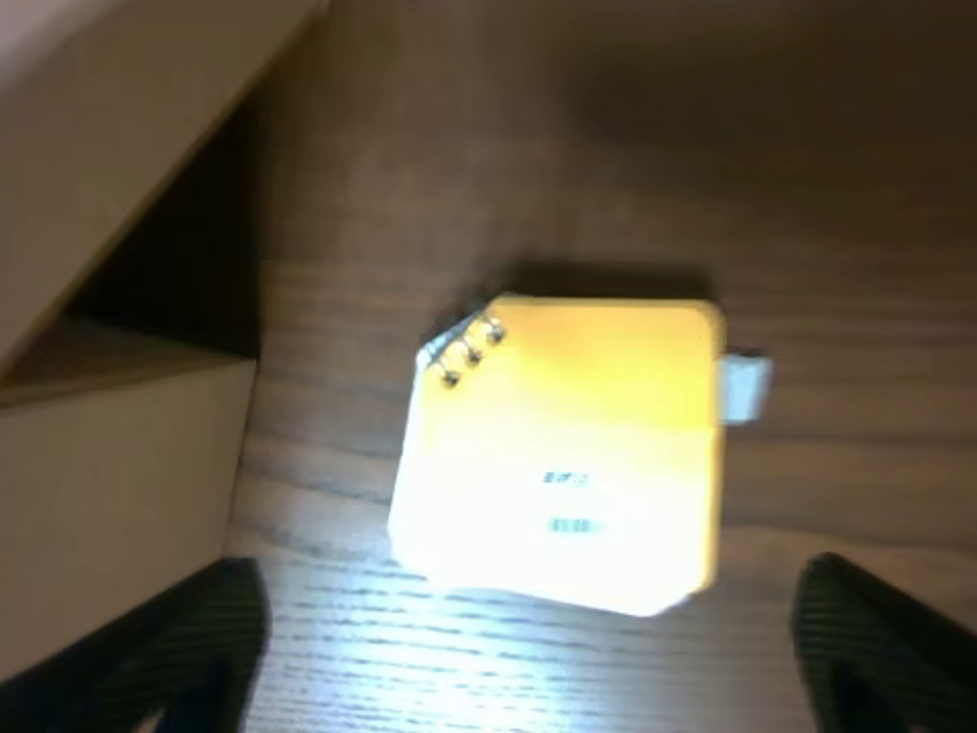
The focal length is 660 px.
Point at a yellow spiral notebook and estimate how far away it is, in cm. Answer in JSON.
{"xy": [558, 487], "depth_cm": 17.6}
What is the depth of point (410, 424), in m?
0.182
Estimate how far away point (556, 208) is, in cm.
18.7
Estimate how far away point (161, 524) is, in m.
0.156
